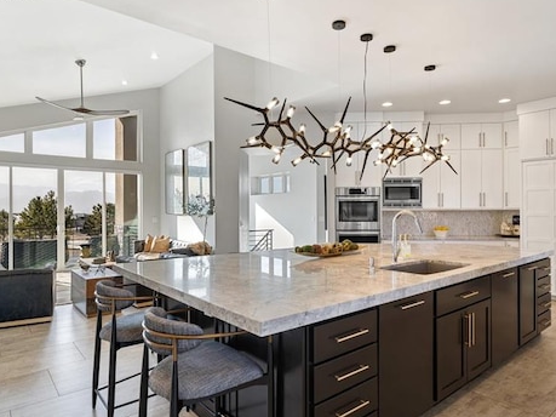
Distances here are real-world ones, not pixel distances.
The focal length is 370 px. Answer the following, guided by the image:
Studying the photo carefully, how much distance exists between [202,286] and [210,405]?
809 mm

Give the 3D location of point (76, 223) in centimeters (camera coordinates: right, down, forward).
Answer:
(-426, 32, 786)

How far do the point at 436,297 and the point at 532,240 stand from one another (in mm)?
4058

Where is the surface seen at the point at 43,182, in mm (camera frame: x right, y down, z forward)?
(-4749, -524, 7505)

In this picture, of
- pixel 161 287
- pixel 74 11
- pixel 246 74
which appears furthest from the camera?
pixel 246 74

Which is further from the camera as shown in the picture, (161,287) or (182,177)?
(182,177)

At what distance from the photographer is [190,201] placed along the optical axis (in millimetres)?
7177

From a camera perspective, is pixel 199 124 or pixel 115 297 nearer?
pixel 115 297

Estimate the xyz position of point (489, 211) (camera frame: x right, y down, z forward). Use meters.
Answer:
(3.60, 0.05, 6.35)

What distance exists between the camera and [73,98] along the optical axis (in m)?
7.39

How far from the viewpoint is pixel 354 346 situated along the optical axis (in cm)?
181

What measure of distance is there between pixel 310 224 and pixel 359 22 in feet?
19.7

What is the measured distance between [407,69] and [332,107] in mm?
1714

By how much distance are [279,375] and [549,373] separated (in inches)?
99.1

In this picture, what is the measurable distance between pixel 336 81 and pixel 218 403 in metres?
3.69

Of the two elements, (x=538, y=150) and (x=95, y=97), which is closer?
(x=538, y=150)

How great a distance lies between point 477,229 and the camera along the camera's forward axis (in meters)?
6.37

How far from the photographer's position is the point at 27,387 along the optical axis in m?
2.78

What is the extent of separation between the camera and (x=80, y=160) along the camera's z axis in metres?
7.83

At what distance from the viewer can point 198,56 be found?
6782 mm

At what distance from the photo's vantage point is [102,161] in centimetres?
808

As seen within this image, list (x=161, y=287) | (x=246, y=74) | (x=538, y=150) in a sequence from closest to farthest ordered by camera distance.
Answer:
(x=161, y=287), (x=538, y=150), (x=246, y=74)

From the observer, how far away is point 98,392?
2544mm
